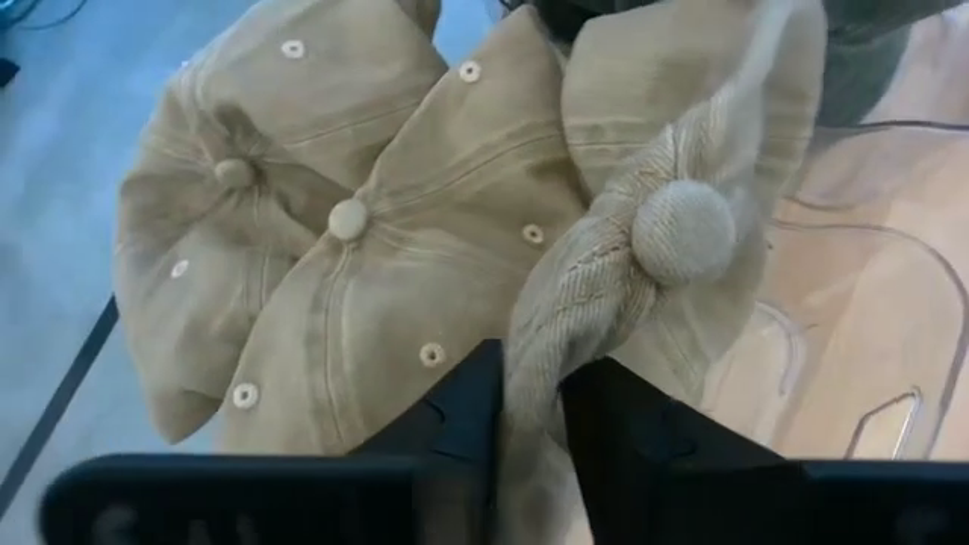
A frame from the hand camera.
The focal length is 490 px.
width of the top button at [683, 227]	2 cm
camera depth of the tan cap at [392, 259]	18 cm
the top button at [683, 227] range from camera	9 cm
